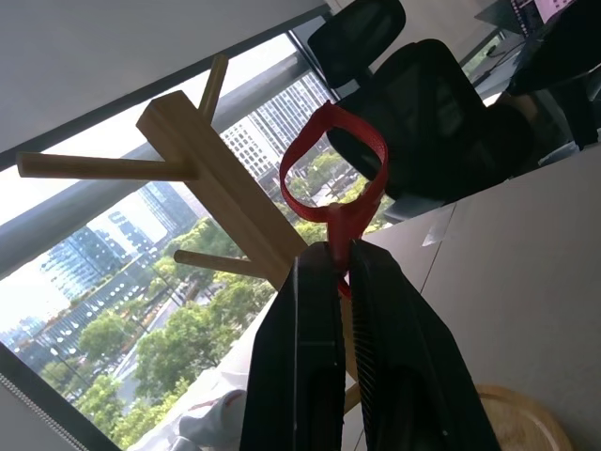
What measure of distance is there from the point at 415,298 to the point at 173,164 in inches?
5.23

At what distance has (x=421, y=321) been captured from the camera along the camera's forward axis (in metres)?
0.069

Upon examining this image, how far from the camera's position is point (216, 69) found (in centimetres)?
20.4

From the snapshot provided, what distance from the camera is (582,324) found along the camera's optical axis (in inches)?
11.40

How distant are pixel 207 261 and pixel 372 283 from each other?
0.174 meters

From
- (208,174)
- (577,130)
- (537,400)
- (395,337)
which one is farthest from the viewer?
(577,130)

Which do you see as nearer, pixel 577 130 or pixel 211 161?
pixel 211 161

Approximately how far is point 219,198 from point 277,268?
46 mm

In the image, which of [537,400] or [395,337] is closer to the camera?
[395,337]

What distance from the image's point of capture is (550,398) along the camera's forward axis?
0.827 feet

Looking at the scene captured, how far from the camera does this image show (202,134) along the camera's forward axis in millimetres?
184

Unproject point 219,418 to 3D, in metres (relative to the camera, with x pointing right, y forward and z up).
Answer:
(-0.077, 0.368, -0.187)

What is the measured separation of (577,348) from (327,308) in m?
0.290

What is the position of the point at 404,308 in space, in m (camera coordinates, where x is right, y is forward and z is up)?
(0.019, 0.071, -0.015)

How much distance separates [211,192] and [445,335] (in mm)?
144

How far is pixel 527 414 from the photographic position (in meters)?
0.241

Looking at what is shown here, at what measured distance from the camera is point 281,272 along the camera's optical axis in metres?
0.199

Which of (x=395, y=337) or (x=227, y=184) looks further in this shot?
(x=227, y=184)

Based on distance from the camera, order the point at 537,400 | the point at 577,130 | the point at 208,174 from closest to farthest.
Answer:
the point at 208,174
the point at 537,400
the point at 577,130

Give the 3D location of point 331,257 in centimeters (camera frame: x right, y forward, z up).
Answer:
(0.8, 9.2, -0.8)

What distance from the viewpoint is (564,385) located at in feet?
0.838

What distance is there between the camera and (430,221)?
62.5 cm

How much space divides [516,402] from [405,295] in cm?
24.1
